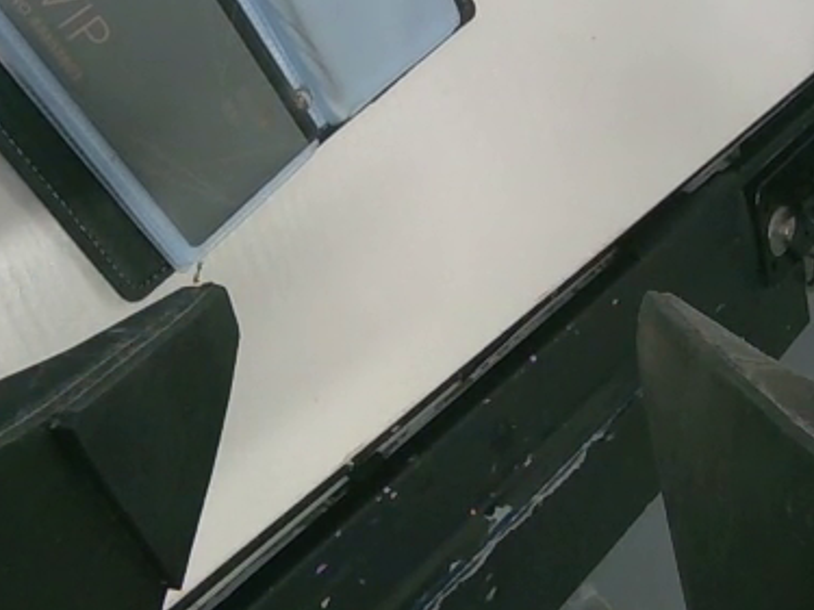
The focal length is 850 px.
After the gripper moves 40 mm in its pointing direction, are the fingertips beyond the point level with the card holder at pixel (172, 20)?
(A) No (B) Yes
(A)
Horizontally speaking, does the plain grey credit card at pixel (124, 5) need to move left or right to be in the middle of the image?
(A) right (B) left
(A)
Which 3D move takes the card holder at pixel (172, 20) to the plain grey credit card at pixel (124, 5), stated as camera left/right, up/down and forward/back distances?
Left: 9 mm / up: 2 mm / back: 9 mm
